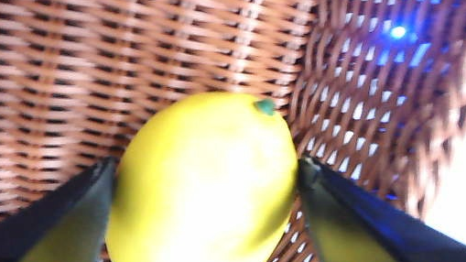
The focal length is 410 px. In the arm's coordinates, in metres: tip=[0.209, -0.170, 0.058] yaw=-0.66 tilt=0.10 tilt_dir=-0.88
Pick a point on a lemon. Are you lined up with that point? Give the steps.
Lemon: at (200, 195)
Spot straight below the gripper: (209, 184)
Gap right in the image ≈ -0.003 m
Gap up in the image ≈ 0.004 m
Image right, in the arm's axes = (cos(yaw), sin(yaw)) = (cos(-0.66), sin(-0.66)) = (0.790, -0.613)
Image up, in the arm's axes = (-sin(yaw), cos(yaw)) = (0.613, 0.790)
Move = gap right × image right + gap up × image up = -0.003 × (0.790, -0.613) + 0.004 × (0.613, 0.790) = (0.000, 0.005) m
Goal = tip + move = (0.209, -0.170) + (0.000, 0.005) = (0.209, -0.165) m
Distance to move = √(0.000² + 0.005²) = 0.005 m
Lined up (within 0.02 m)? 0.005 < 0.02, so yes
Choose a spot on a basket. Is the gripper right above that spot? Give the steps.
Basket: at (45, 21)
Spot straight below the gripper: (209, 184)
Gap right in the image ≈ -0.052 m
Gap up in the image ≈ 0.042 m
Image right, in the arm's axes = (cos(yaw), sin(yaw)) = (cos(-0.66), sin(-0.66)) = (0.790, -0.613)
Image up, in the arm's axes = (-sin(yaw), cos(yaw)) = (0.613, 0.790)
Move = gap right × image right + gap up × image up = -0.052 × (0.790, -0.613) + 0.042 × (0.613, 0.790) = (-0.015, 0.065) m
Goal = tip + move = (0.209, -0.170) + (-0.015, 0.065) = (0.194, -0.105) m
Distance to move = √((-0.015)² + 0.065²) = 0.067 m
Lined up (within 0.02 m)? 0.067 ≥ 0.02, so no
